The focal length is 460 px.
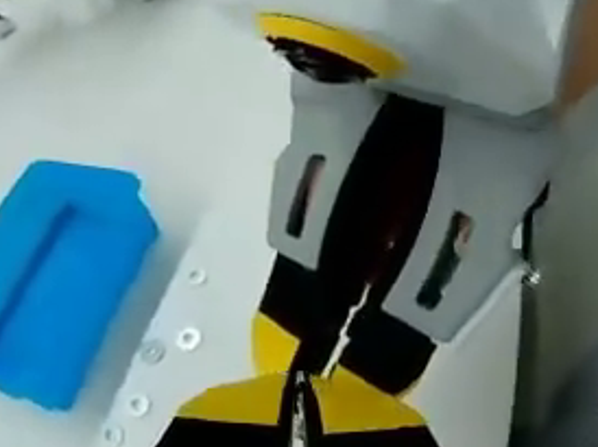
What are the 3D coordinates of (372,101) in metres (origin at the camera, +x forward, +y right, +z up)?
(0.124, 0.020, 0.034)

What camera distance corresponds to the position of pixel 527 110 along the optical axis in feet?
0.258

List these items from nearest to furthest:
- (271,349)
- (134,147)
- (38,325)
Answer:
(271,349) → (38,325) → (134,147)

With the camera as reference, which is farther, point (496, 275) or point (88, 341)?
point (88, 341)

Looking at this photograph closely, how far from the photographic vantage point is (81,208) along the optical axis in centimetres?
35.4

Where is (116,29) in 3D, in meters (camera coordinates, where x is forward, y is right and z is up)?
(0.566, -0.258, 0.264)

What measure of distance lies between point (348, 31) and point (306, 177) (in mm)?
76

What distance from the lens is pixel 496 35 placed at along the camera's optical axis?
6.2 centimetres

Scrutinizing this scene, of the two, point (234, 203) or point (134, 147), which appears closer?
point (234, 203)

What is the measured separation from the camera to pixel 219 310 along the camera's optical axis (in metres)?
0.281

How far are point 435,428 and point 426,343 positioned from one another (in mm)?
123

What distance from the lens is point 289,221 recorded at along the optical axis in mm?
142

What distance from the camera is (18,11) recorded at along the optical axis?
2.495 feet

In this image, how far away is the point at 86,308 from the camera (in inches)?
10.34

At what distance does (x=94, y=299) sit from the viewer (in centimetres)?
27.0

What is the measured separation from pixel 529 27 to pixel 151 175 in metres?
0.342

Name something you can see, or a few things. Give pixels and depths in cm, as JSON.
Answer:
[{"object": "washers", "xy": [151, 354], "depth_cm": 27.0}, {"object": "container", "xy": [44, 280], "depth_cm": 31.6}]

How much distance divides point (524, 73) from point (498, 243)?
0.158 ft
